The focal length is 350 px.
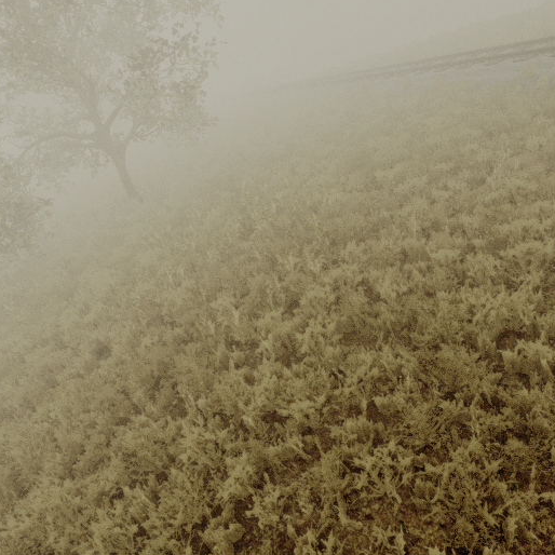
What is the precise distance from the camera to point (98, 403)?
210 inches

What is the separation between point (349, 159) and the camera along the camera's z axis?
994 cm

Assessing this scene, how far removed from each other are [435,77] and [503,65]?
2259 millimetres

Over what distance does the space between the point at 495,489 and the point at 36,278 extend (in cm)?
1194

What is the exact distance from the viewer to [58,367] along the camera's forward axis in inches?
270

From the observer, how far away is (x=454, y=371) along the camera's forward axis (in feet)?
13.3

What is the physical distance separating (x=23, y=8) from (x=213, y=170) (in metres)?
7.70

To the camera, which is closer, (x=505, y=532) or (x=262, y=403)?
(x=505, y=532)

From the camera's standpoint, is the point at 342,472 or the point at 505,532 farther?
the point at 342,472

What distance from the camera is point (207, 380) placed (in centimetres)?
518

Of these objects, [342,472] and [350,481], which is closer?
[350,481]

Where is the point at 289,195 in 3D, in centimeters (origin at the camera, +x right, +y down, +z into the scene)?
(35, -243, 1011)

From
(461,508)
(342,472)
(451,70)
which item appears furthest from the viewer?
(451,70)

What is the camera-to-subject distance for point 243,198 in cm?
1034

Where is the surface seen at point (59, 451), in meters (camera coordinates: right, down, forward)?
(-3.34, 2.65, 5.35)

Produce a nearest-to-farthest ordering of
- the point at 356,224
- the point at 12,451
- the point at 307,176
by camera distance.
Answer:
the point at 12,451
the point at 356,224
the point at 307,176

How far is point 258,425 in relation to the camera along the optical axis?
4.34 meters

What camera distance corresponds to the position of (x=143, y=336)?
21.7 feet

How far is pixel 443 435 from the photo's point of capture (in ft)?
12.1

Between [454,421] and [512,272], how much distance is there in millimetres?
2738

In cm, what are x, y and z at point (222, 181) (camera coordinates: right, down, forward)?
(-214, -375, 1325)
